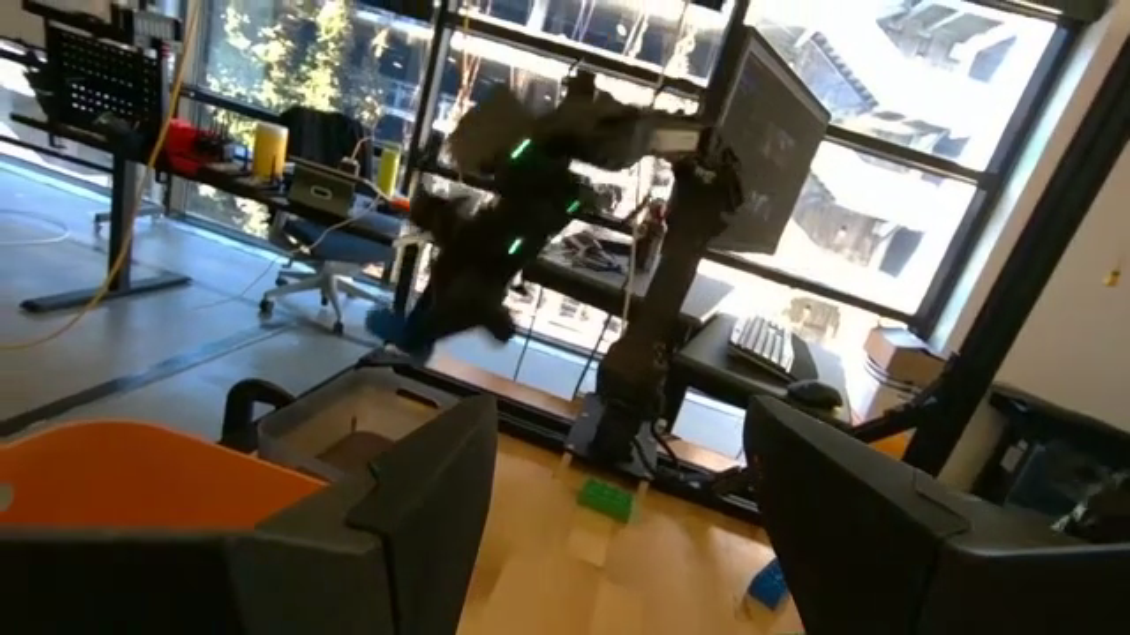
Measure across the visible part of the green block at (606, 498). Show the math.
Physical span ≈ 6.4 cm
Endpoints: (582, 489), (631, 509)
Span in pixels = √((631 - 582)² + (509 - 489)²) = 53 px
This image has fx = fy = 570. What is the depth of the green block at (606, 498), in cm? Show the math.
Distance = focal length × physical span / span in pixels = 570 × 6.4 / 53 = 68.8 cm
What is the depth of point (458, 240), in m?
0.486
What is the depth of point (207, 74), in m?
3.549
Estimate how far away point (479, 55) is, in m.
3.409
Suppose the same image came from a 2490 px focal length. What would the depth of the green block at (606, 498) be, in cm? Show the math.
Distance = focal length × physical span / span in pixels = 2490 × 6.4 / 53 = 300.7 cm
